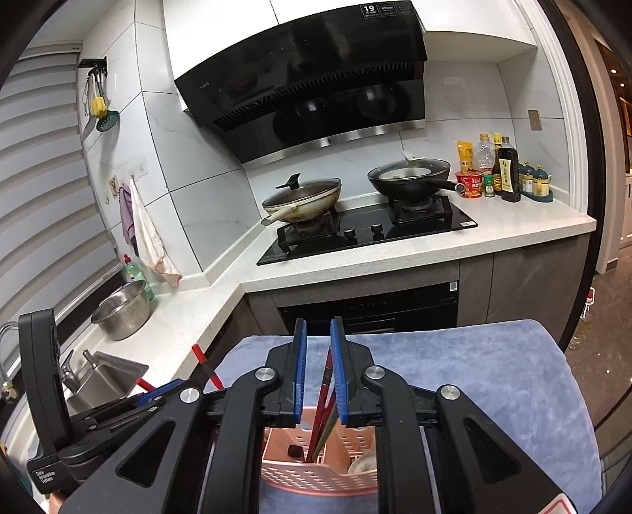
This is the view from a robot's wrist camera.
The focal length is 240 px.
From the spot at pixel [485, 167], how far is the spot at pixel [199, 186]?
[a] 199.2 cm
[b] 125.1 cm
-> b
Calculate the distance from the spot at pixel [337, 159] to the spot at pixel [138, 238].
[a] 93.0 cm
[b] 144.7 cm
[c] 59.8 cm
-> a
Distance, the spot at pixel [127, 268] to the spot at pixel [314, 81]?
[a] 59.2 cm
[b] 312.4 cm
[c] 103.1 cm
[d] 179.4 cm
-> c
Distance of the spot at pixel [127, 268] from the lens?
[a] 79.9 cm
[b] 46.3 cm
[c] 137.7 cm
-> a
whats closer to the camera the spot at pixel [199, 186] or the spot at pixel [314, 81]
[a] the spot at pixel [199, 186]
[b] the spot at pixel [314, 81]
-> b
Tell me the distance between the camera and the spot at pixel [138, 238].
[a] 133.8 cm
[b] 71.2 cm
-> b
